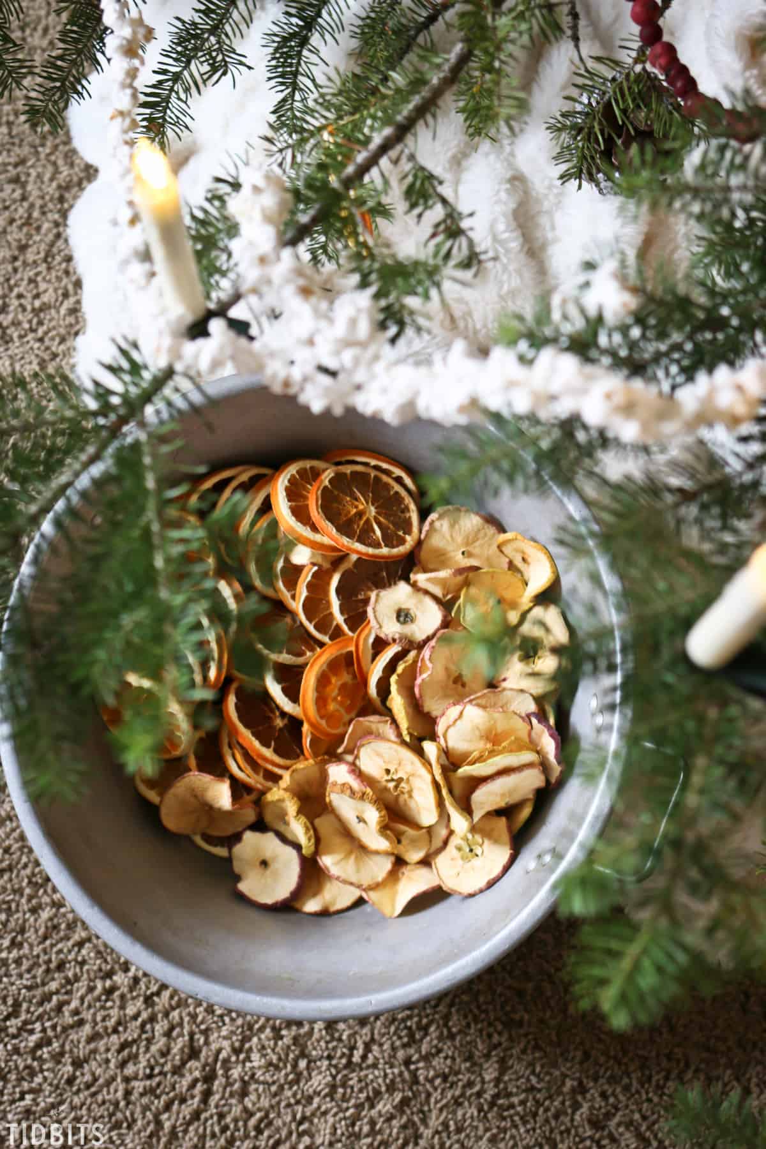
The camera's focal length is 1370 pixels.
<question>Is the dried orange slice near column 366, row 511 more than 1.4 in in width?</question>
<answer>yes</answer>
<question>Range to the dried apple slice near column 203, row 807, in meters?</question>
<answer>0.890 m, roughly.</answer>
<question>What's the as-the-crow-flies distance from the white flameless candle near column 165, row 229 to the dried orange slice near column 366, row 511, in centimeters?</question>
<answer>My estimate is 31.1 cm.</answer>
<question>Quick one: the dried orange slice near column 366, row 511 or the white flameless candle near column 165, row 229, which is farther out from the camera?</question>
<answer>The dried orange slice is deeper.</answer>
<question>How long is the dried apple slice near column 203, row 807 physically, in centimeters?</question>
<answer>6.3 cm, roughly.</answer>
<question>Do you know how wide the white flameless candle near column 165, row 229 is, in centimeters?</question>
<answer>It measures about 1.7 cm.</answer>
